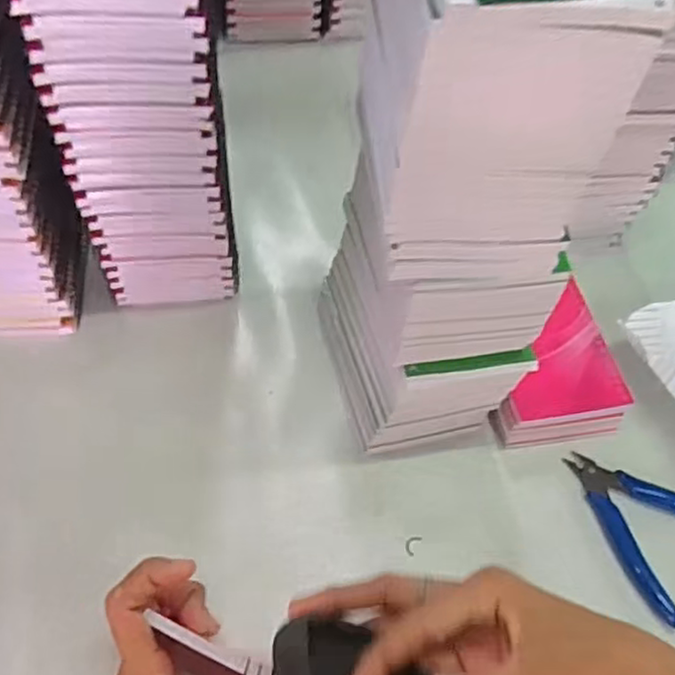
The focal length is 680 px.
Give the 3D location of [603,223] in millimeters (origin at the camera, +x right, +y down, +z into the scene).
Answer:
(206, -82, 571)

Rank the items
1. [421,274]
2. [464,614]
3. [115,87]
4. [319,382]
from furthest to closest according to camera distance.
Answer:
[319,382] > [115,87] > [421,274] > [464,614]

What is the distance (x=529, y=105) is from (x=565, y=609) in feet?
0.67

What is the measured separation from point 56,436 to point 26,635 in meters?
0.13

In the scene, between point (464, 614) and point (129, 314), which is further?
point (129, 314)

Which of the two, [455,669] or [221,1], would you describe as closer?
[455,669]

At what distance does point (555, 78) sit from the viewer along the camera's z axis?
0.27 meters

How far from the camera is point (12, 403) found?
457mm

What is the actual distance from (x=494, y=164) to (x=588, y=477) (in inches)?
9.90

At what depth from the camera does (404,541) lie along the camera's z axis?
42.1 cm

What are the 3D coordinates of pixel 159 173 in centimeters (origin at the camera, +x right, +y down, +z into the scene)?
(-10.9, -9.4, 43.3)

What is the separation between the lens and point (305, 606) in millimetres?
319

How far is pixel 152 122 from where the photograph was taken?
0.40m

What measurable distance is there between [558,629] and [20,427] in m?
0.36

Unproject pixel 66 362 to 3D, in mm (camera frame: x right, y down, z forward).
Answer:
(-197, 20, 487)

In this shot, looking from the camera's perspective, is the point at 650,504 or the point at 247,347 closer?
the point at 650,504

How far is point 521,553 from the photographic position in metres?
0.42

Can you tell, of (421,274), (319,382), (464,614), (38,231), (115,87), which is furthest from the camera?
(319,382)

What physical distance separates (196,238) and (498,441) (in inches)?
9.79

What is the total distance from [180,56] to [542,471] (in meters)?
0.33

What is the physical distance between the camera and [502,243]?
338 millimetres

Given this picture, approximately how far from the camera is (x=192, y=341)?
507 mm

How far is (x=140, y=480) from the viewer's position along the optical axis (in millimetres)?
436
